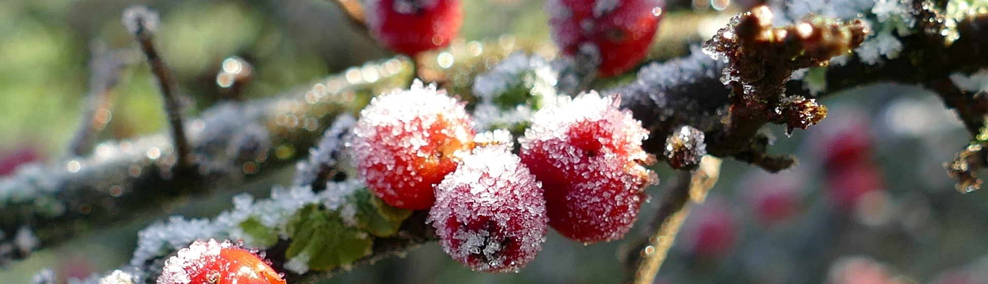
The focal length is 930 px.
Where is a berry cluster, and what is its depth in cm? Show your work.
Position in the image: (504, 180)
Edges: (350, 154), (649, 183)
Size in pixels = √((649 - 350)² + (183 - 154)²) = 300 px
Physical size ≈ 2.0 cm
Depth = focal length × physical size / size in pixels = 930 × 2.0 / 300 = 6.2 cm
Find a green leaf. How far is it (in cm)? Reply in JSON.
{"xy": [325, 238], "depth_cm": 6.9}
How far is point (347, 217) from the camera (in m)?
0.069
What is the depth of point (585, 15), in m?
0.080
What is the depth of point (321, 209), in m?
0.070
